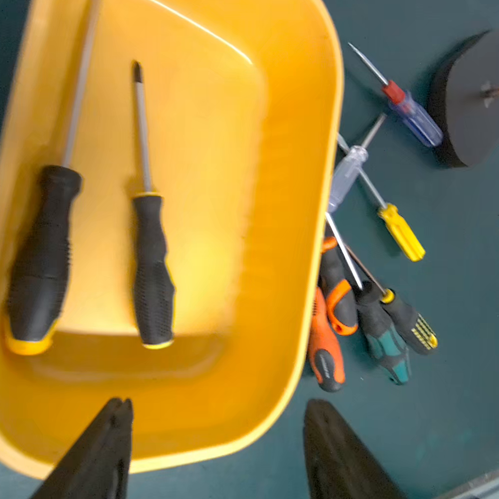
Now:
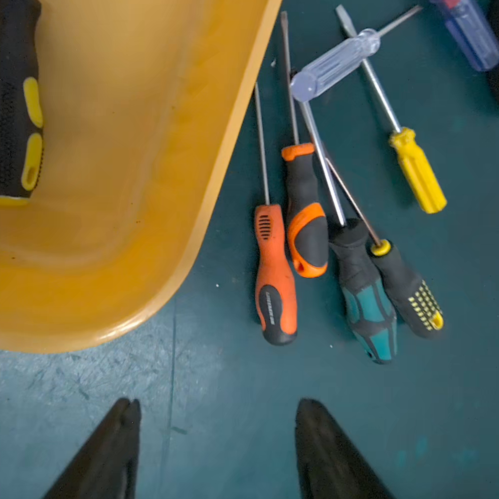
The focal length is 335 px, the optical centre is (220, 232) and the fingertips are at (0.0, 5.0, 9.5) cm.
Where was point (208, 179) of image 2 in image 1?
[304, 296]
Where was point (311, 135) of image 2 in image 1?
[332, 231]
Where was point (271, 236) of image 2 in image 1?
[317, 312]
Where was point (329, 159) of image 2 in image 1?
[344, 243]
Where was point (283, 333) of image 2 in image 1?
[336, 382]
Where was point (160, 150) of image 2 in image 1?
[239, 270]
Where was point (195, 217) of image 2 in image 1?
[300, 323]
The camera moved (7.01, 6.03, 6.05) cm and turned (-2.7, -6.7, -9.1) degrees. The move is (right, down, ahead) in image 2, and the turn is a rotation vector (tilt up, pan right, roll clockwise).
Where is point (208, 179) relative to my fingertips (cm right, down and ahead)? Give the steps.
In image 1: (304, 296)
Lens distortion: small
Without the rotation = (304, 296) rotated by (2.7, 6.7, 9.1) degrees = (336, 298)
Shift in x = 336 - 208 = 128 px
Pixels from centre = 336 - 220 = 116 px
Depth = (focal length * move right - pixels from centre * move ahead) / shift = (335 * 7.01 - 116 * 6.05) / 128 = (2348.35 - 701.8) / 128 = 1646.55 / 128 = 12.9 cm
Right of the camera ~ -0.4 cm
Down from the camera ~ -1.9 cm
From the fingertips = (right, down, depth) - fingertips = (-0.4, -1.9, 12.9) - (0.0, 5.0, 9.5) = (-0.4, -6.9, 3.4) cm
Would the fingertips close on that exact spot? no
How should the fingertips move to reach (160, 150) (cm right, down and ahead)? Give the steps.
In image 1: (239, 270)
Lens distortion: small
Without the rotation = (239, 270) rotated by (2.7, 6.7, 9.1) degrees = (273, 260)
Shift in x = 273 - 160 = 113 px
Pixels from centre = 273 - 220 = 53 px
Depth = (focal length * move right - pixels from centre * move ahead) / shift = (335 * 7.01 - 53 * 6.05) / 113 = (2348.35 - 320.65) / 113 = 2027.7 / 113 = 17.9 cm
Right of the camera ~ -3.2 cm
Down from the camera ~ -4.1 cm
From the fingertips = (right, down, depth) - fingertips = (-3.2, -4.1, 17.9) - (0.0, 5.0, 9.5) = (-3.2, -9.1, 8.4) cm
Would the fingertips close on that exact spot? no
